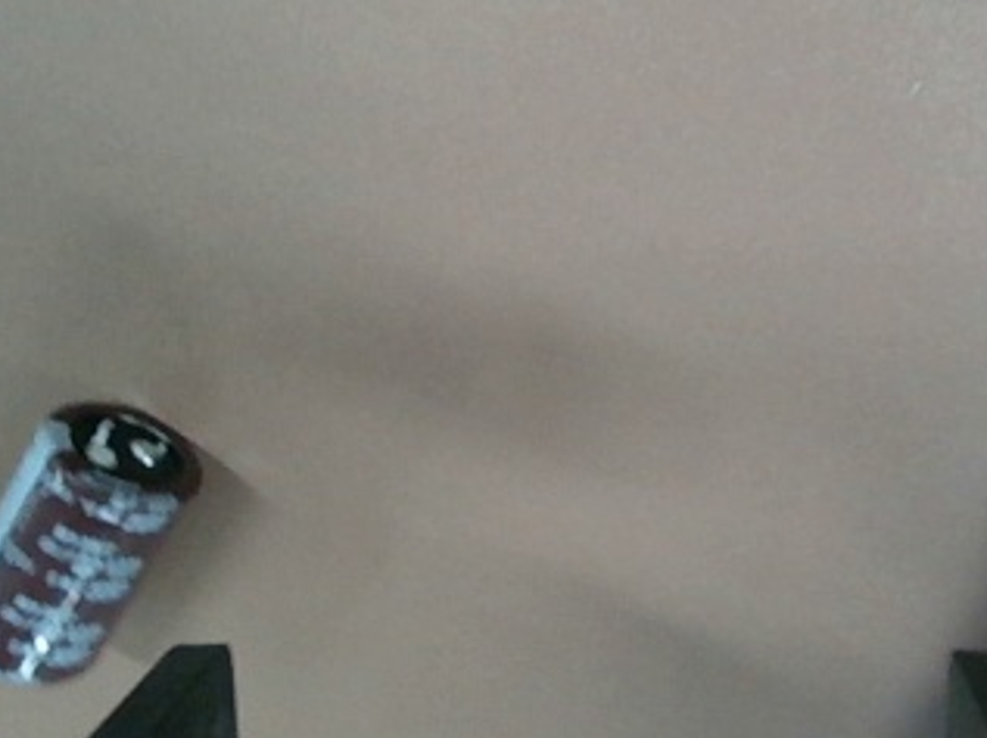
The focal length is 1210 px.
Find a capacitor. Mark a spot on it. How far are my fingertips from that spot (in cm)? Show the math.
Where the fingertips would meet: pixel (591, 715), depth: about 16.4 cm
Capacitor: pixel (107, 477), depth: about 21.4 cm
Ahead = object depth - fingertip depth = 21.4 - 16.4 = 5.0 cm
Right of the fingertips: about -8.9 cm
Down from the fingertips: about -2.3 cm
Total distance = sqrt(ahead^2 + right^2 + down^2) = sqrt(5.0^2 + (-8.9)^2 + (-2.3)^2) = 10.5 cm
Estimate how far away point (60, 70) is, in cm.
22.4
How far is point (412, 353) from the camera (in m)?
0.234
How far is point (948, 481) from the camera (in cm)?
23.8
